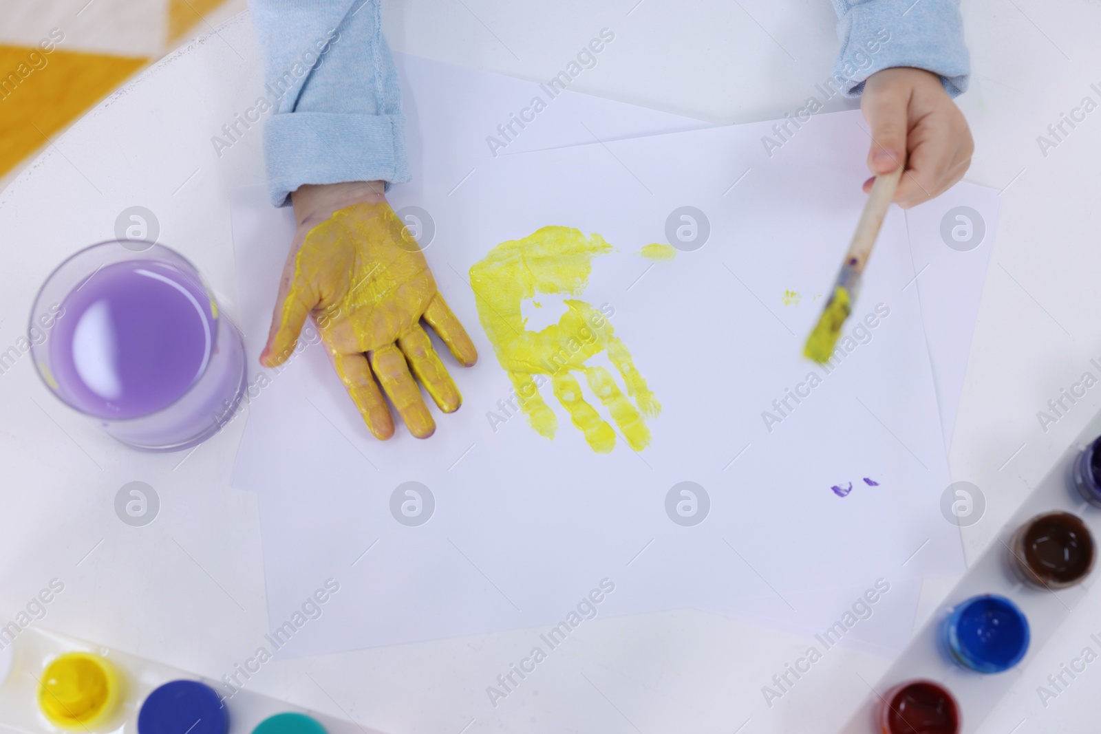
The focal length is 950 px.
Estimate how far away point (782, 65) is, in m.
0.487
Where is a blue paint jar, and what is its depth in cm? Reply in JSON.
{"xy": [985, 634], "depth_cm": 40.8}
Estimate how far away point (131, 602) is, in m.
0.421
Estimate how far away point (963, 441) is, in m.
0.444
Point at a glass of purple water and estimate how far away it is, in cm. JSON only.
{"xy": [137, 346], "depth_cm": 40.6}
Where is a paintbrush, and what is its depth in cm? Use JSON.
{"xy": [851, 270], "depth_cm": 37.8}
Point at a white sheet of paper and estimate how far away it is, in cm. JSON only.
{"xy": [708, 422], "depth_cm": 44.0}
